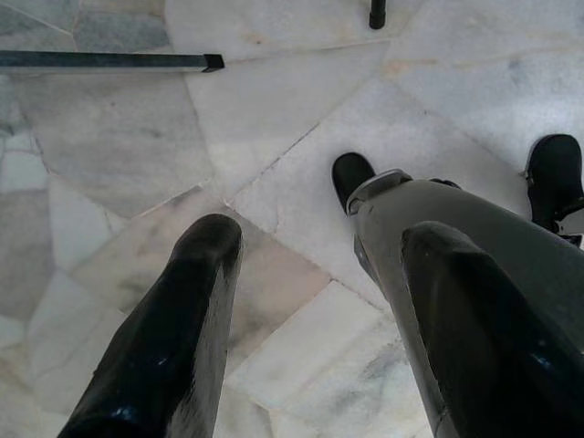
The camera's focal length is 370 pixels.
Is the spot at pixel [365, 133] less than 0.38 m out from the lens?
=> no
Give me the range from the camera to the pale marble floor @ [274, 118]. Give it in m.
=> 0.611 m
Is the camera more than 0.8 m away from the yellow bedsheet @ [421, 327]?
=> not visible
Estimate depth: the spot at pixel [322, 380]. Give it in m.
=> 0.694 m
